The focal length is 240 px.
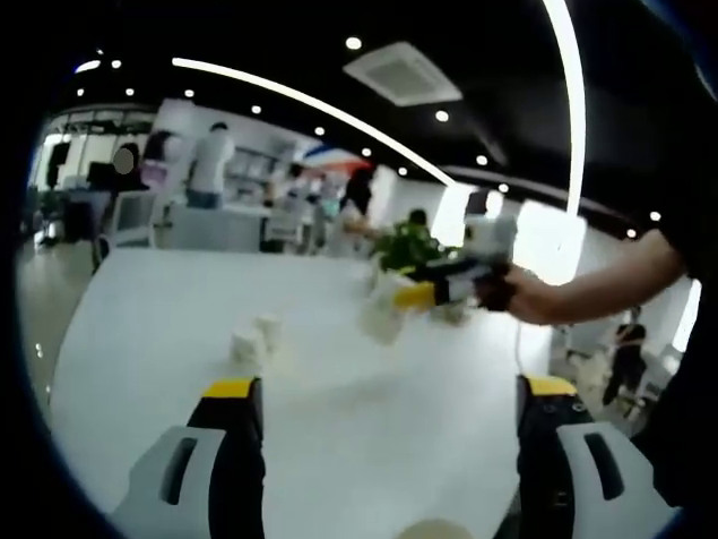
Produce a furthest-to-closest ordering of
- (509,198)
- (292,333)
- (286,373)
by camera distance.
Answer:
(509,198), (292,333), (286,373)

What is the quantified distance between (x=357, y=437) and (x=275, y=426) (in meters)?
0.12

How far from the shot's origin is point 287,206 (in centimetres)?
285.1

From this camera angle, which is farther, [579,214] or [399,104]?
[579,214]

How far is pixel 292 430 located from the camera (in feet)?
0.89

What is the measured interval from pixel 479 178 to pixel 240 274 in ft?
19.04

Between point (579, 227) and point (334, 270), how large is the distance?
17.918 ft

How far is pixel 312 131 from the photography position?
4.87 meters

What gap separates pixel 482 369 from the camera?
541mm

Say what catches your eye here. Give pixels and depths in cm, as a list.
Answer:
- green plant [409,242]: 78.3 cm

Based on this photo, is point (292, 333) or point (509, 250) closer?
point (509, 250)

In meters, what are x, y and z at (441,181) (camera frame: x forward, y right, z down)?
(5.800, 2.134, -2.335)

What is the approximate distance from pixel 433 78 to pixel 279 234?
7.885 ft

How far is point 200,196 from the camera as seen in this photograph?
1847mm

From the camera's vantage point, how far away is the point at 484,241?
28.8 centimetres

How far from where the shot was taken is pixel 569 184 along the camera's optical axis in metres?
2.90

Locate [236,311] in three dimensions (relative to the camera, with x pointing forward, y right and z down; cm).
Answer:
(53.2, -30.2, 10.1)

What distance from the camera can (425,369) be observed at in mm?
503
